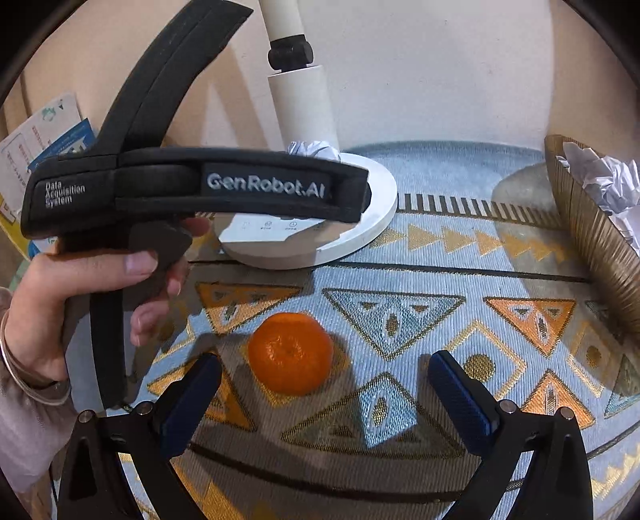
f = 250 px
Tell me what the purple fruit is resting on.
The fruit is orange, not purple; it rests on a patterned cloth.

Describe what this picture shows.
A hand holds a black gripper device over a blue, patterned cloth with an orange fruit on it, near a white stand and a brown ridged container holding crumpled silvery material.

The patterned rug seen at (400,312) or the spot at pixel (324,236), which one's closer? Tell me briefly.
The patterned rug seen at (400,312), it seems.

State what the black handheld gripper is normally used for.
Grasping and picking up objects

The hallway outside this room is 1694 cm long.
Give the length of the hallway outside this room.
1694 cm

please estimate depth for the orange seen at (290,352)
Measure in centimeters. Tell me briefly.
The orange seen at (290,352) sits about 9.3 cm away.

